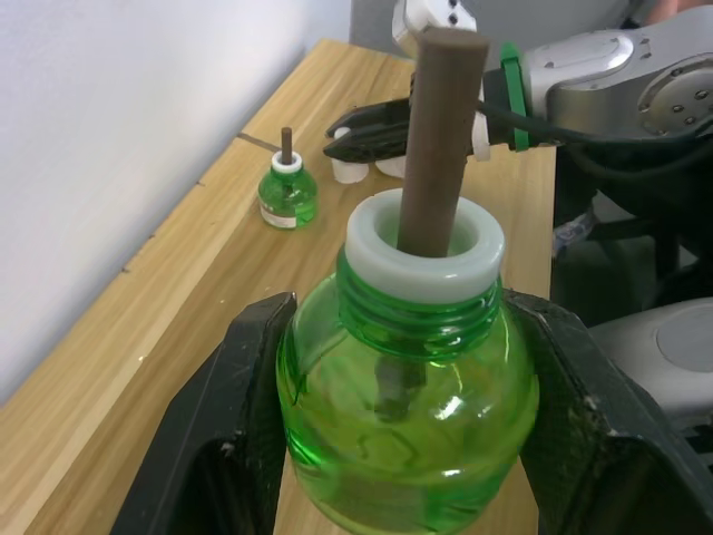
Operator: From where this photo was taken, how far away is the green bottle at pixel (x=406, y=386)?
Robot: 0.063 m
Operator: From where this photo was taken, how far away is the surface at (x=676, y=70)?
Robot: 0.218 m
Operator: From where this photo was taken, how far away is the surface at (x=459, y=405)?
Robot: 0.064 m
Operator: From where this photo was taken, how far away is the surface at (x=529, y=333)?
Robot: 0.075 m
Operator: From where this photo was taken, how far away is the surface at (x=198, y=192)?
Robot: 0.353 m
